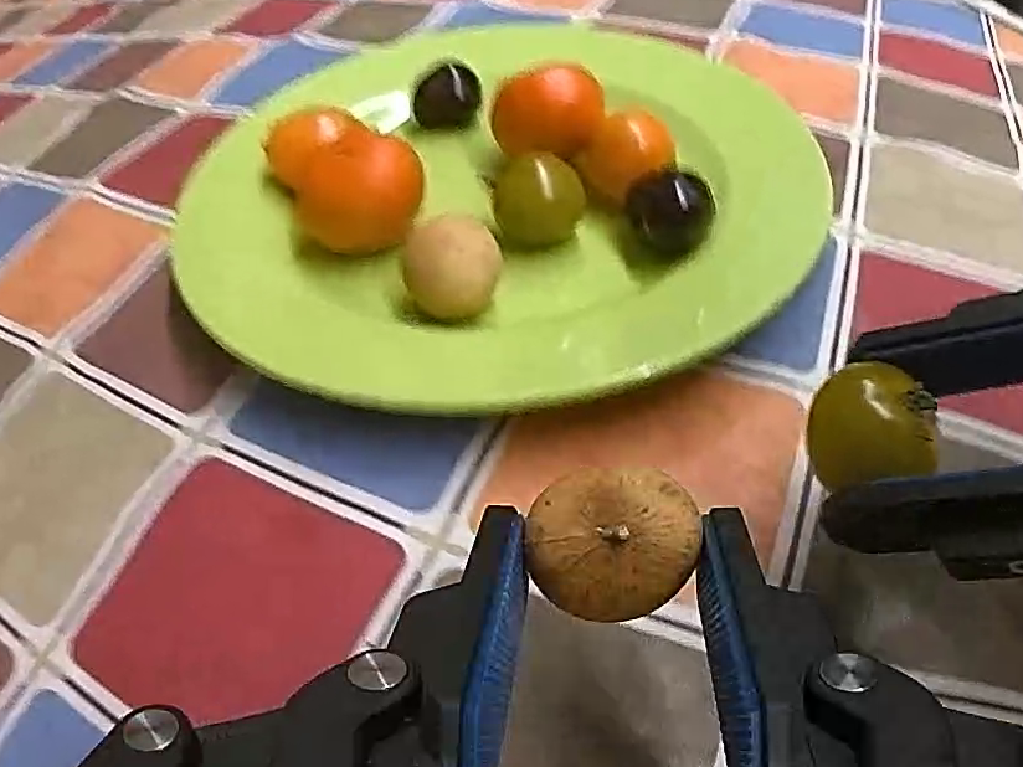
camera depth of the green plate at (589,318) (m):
0.199
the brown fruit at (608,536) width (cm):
2.7
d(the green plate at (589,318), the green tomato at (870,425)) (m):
0.087
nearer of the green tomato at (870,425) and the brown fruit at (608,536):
brown fruit
